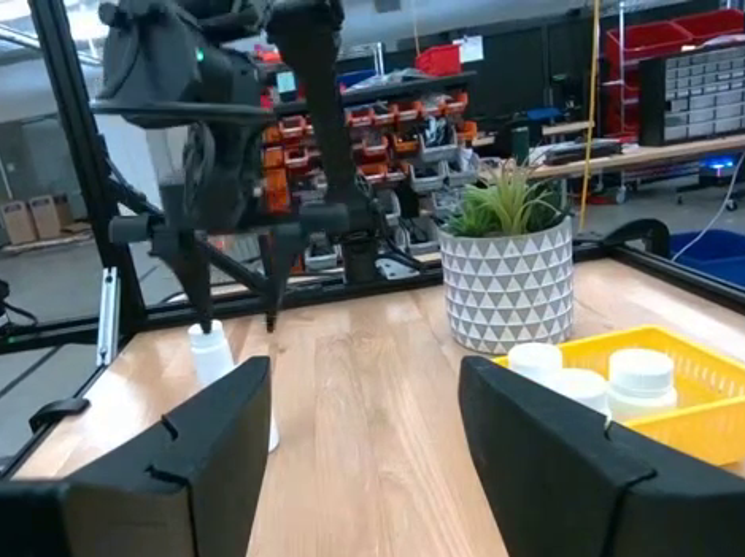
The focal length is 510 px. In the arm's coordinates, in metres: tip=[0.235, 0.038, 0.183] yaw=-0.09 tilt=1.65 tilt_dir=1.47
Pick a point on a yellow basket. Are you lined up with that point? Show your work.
Yellow basket: pixel (712, 427)
Spot straight below the gripper: below the picture
Offset right in the picture ≈ 0.206 m
Offset up in the picture ≈ 0.176 m
Picture right, in the arm's axes = (cos(yaw), sin(yaw)) = (cos(-0.09), sin(-0.09)) = (0.996, -0.090)
Picture up, in the arm's axes = (-sin(yaw), cos(yaw)) = (0.090, 0.996)
Move = offset right · picture right + offset up · picture up = 0.206 · (0.996, -0.090) + 0.176 · (0.090, 0.996) = (0.221, 0.157) m
New position = tip + move = (0.235, 0.038) + (0.221, 0.157) = (0.456, 0.195) m
Length of the move = √(0.221² + 0.157²) = 0.271 m
Lined up (within 0.02 m)? 0.271 ≥ 0.02, so no
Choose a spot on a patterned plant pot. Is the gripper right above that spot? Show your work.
Patterned plant pot: pixel (507, 275)
Spot straight below the gripper: below the picture
Offset right in the picture ≈ 0.157 m
Offset up in the picture ≈ 0.384 m
Picture right, in the arm's axes = (cos(yaw), sin(yaw)) = (cos(-0.09), sin(-0.09)) = (0.996, -0.090)
Picture up, in the arm's axes = (-sin(yaw), cos(yaw)) = (0.090, 0.996)
Move = offset right · picture right + offset up · picture up = 0.157 · (0.996, -0.090) + 0.384 · (0.090, 0.996) = (0.191, 0.368) m
New position = tip + move = (0.235, 0.038) + (0.191, 0.368) = (0.426, 0.406) m
Length of the move = √(0.191² + 0.368²) = 0.415 m
Lined up (within 0.02 m)? 0.415 ≥ 0.02, so no
